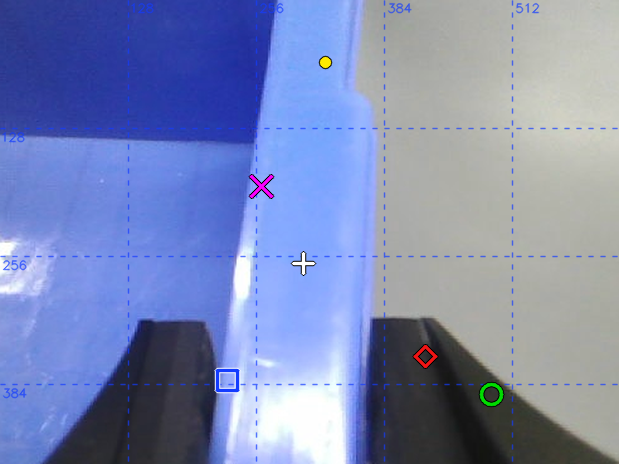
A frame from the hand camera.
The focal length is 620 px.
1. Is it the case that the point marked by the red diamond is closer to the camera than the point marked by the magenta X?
Yes.
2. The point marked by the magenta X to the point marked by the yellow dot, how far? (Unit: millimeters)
Around 37 millimetres.
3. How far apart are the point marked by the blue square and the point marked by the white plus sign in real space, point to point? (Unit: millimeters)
Around 27 millimetres.
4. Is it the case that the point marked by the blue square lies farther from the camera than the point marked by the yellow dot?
No.
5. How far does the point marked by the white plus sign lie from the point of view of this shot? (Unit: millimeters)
Around 122 millimetres.
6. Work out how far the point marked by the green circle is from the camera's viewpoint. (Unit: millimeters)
Around 94 millimetres.
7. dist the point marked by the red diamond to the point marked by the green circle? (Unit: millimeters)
Around 17 millimetres.
